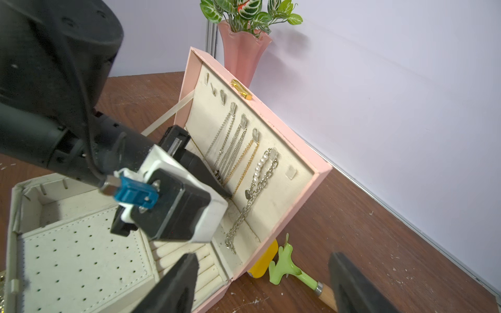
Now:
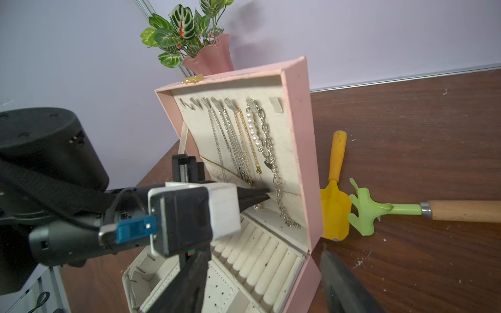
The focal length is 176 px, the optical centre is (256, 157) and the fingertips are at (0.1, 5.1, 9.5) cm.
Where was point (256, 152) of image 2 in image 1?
[245, 178]
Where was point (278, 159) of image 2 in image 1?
[258, 198]
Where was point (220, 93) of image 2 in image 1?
[252, 117]
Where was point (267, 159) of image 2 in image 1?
[251, 191]
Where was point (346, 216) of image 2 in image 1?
[268, 261]
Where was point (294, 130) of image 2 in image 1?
[294, 206]
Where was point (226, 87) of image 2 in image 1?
[261, 121]
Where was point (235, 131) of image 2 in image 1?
[239, 149]
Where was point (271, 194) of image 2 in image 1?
[231, 212]
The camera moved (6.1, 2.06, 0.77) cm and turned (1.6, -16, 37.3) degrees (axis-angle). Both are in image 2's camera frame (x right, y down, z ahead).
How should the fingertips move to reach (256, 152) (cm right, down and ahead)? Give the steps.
In image 1: (245, 178)
Lens distortion: small
Corrected for the turn = (245, 178) rotated by (-1.6, 16, -37.3) degrees = (309, 170)
Parallax in x = 309 − 256 = 53 px
Pixels from centre = 309 − 256 = 53 px
Depth = (focal length × move right − pixels from centre × move ahead) ÷ parallax = (176 × 6.1 − 53 × 0.77) ÷ 53 = (1073.6 − 40.81) ÷ 53 = 1032.79 ÷ 53 = 19.5 cm
Right of the camera = (x − centre x) × depth ÷ focal length = (256 − 256) × 19.5 ÷ 176 = 0.0 cm
Down from the camera = (y − centre y) × depth ÷ focal length = (152 − 157) × 19.5 ÷ 176 = -0.6 cm
From the fingertips = (right, down, depth) − fingertips = (0.0, -0.6, 19.5) − (0.1, 5.1, 9.5) = (-0.1, -5.7, 10.0) cm
Would closing now pinch that exact spot? no
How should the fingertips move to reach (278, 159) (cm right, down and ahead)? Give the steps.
In image 1: (258, 198)
Lens distortion: small
Corrected for the turn = (258, 198) rotated by (-1.6, 16, -37.3) degrees = (334, 179)
Parallax in x = 334 − 278 = 56 px
Pixels from centre = 334 − 256 = 78 px
Depth = (focal length × move right − pixels from centre × move ahead) ÷ parallax = (176 × 6.1 − 78 × 0.77) ÷ 56 = (1073.6 − 60.06) ÷ 56 = 1013.54 ÷ 56 = 18.1 cm
Right of the camera = (x − centre x) × depth ÷ focal length = (278 − 256) × 18.1 ÷ 176 = 2.3 cm
Down from the camera = (y − centre y) × depth ÷ focal length = (159 − 157) × 18.1 ÷ 176 = 0.2 cm
From the fingertips = (right, down, depth) − fingertips = (2.3, 0.2, 18.1) − (0.1, 5.1, 9.5) = (2.2, -4.9, 8.6) cm
Would closing now pinch that exact spot? no
